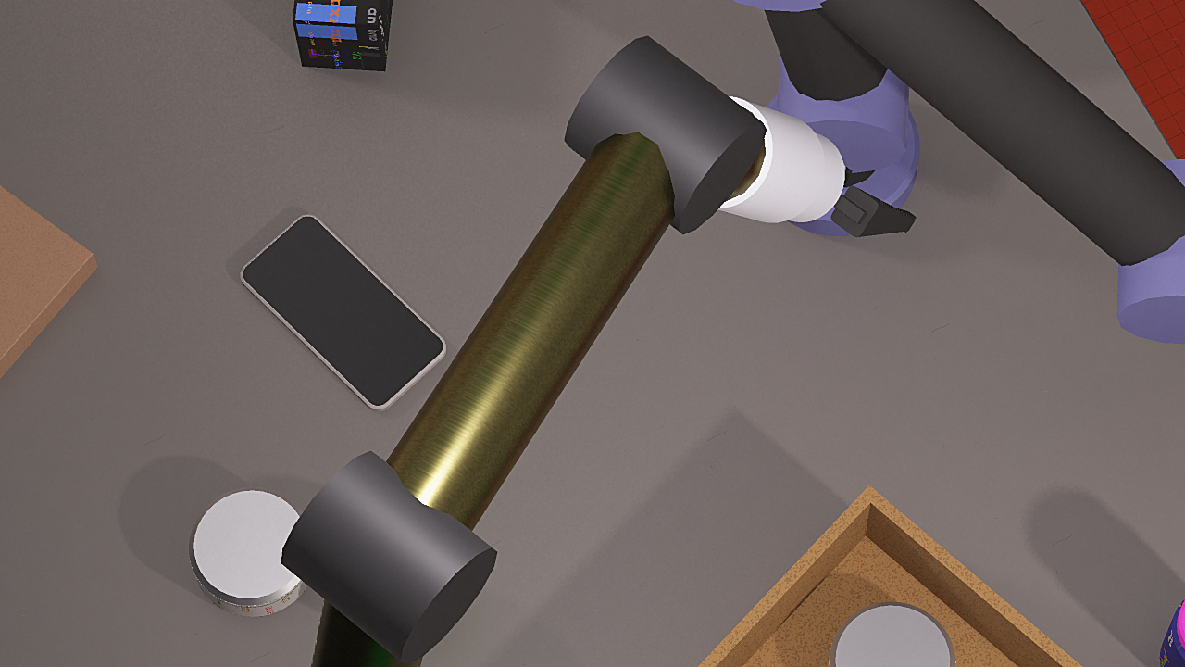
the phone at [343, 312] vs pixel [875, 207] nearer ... Pixel [875, 207]
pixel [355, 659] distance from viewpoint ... 2.1 m
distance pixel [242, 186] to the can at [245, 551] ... 0.3 m
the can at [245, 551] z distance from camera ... 2.7 m
